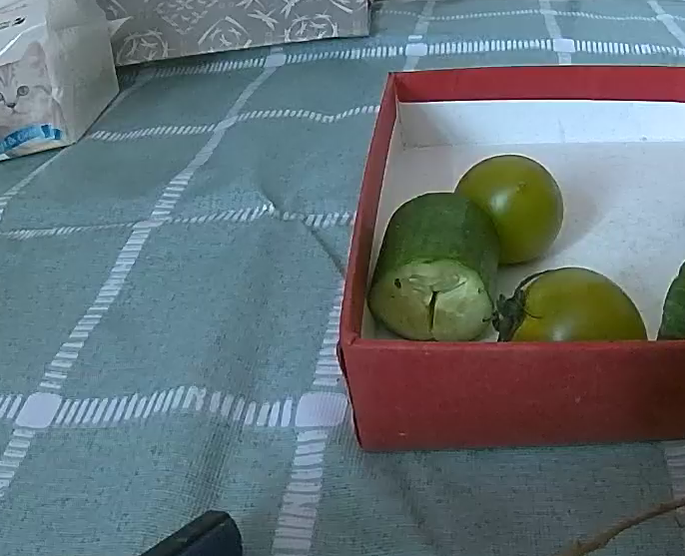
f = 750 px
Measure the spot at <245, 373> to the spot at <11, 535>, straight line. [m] 0.081 m
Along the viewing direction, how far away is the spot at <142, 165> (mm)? 354 mm
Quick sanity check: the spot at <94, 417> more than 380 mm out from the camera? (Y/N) N
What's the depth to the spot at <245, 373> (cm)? 21.2 cm
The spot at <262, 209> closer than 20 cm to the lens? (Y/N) N
